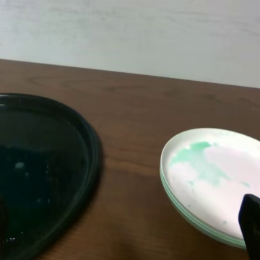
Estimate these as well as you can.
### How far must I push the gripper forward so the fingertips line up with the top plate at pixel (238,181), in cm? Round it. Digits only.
19

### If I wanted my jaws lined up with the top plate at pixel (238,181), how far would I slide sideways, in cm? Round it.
16 to the right

